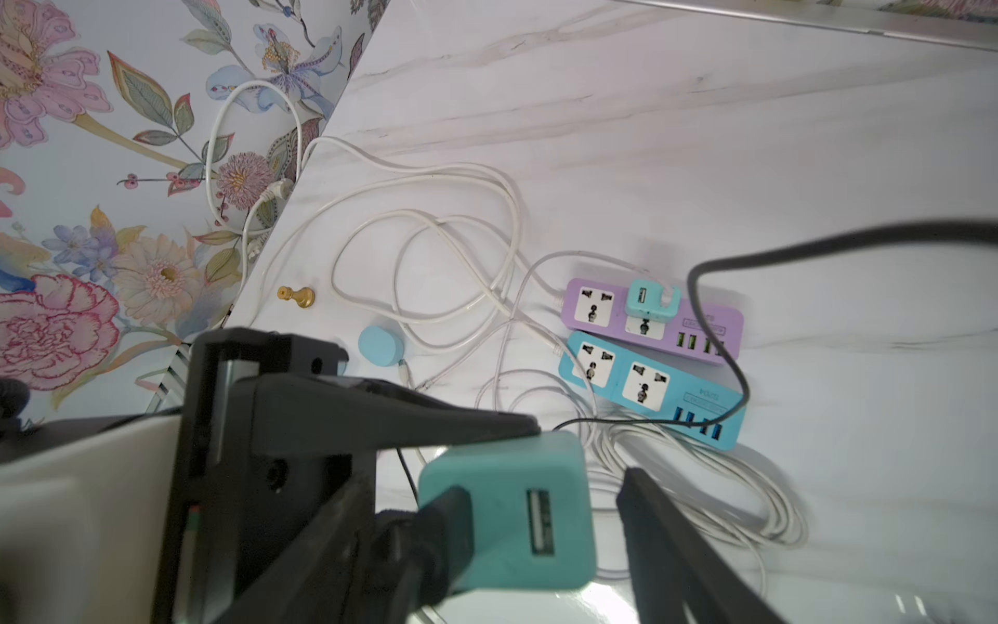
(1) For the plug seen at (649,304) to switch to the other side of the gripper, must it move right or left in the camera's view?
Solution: Left
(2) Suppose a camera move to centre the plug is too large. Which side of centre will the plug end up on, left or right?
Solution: Left
